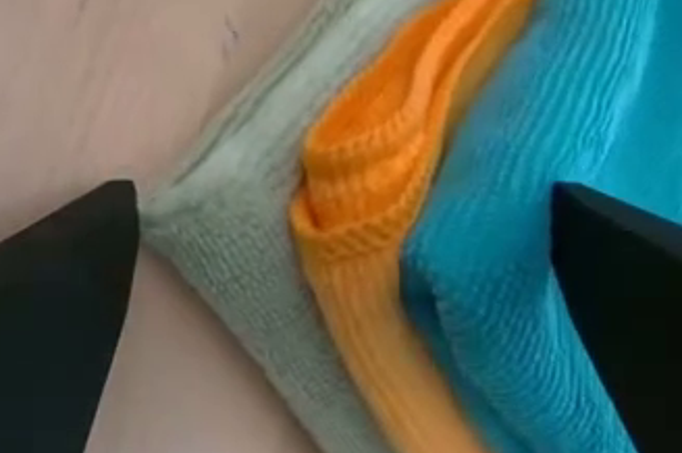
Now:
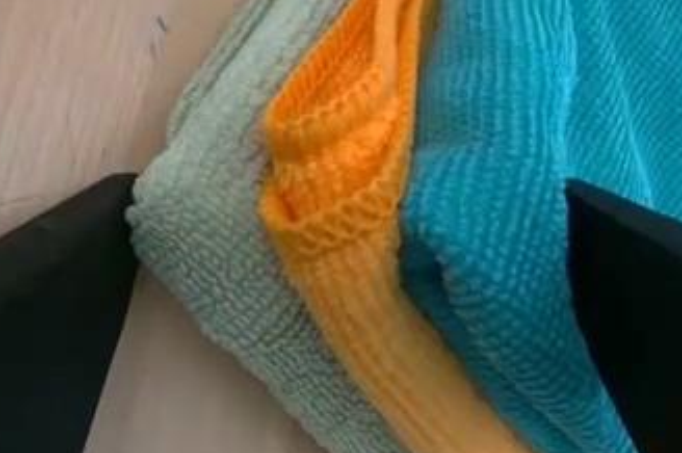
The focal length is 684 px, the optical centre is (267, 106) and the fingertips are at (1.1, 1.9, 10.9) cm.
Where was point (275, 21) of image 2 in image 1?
[326, 51]
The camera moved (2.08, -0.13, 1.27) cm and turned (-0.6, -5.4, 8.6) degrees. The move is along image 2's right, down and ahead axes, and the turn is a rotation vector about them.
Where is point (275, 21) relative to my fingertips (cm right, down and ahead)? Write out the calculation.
Same point in image 1: (326, 51)
Lens distortion: small
Corrected for the turn = (326, 51) rotated by (0.6, 5.4, -8.6) degrees = (382, 30)
Parallax in x = 382 − 275 = 107 px
Pixels from centre = 382 − 267 = 115 px
Depth = (focal length × move right − pixels from centre × move ahead) ÷ parallax = (684 × 2.08 − 115 × 1.27) ÷ 107 = (1422.72 − 146.05) ÷ 107 = 1276.67 ÷ 107 = 11.9 cm
Right of the camera = (x − centre x) × depth ÷ focal length = (275 − 267) × 11.9 ÷ 684 = 0.1 cm
Down from the camera = (y − centre y) × depth ÷ focal length = (21 − 106) × 11.9 ÷ 684 = -1.5 cm
From the fingertips = (right, down, depth) − fingertips = (0.1, -1.5, 11.9) − (1.1, 1.9, 10.9) = (-1.0, -3.4, 1.0) cm
Between the fingers? no
